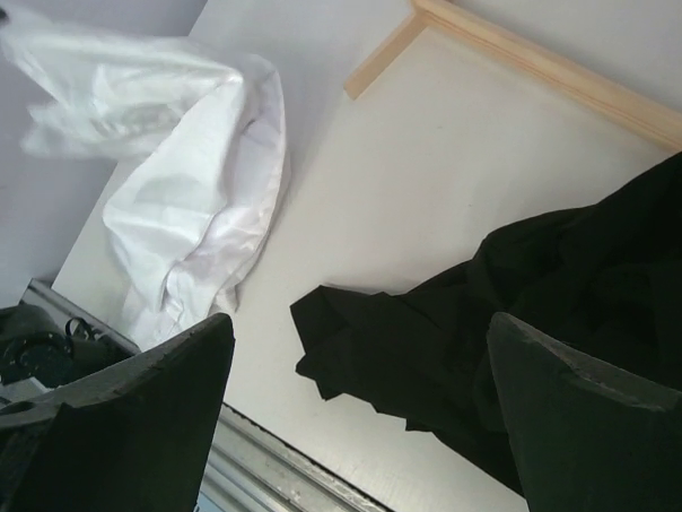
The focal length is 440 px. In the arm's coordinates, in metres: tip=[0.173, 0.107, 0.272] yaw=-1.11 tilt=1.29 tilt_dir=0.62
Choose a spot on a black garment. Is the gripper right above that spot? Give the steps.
Black garment: at (618, 277)
Where the gripper would land: (507, 388)
Offset right in the image ≈ 0.092 m
Offset up in the image ≈ 0.058 m
Image right, in the arm's axes = (cos(yaw), sin(yaw)) = (cos(-1.11), sin(-1.11)) = (0.445, -0.896)
Image up, in the arm's axes = (-sin(yaw), cos(yaw)) = (0.896, 0.445)
Move = offset right * image right + offset up * image up = 0.092 * (0.445, -0.896) + 0.058 * (0.896, 0.445) = (0.093, -0.057) m
Target = tip + move = (0.173, 0.107) + (0.093, -0.057) = (0.266, 0.050) m
Length of the move = sqrt(0.093^2 + (-0.057)^2) = 0.109 m
Lined up (within 0.02 m)? 0.109 >= 0.02, so no
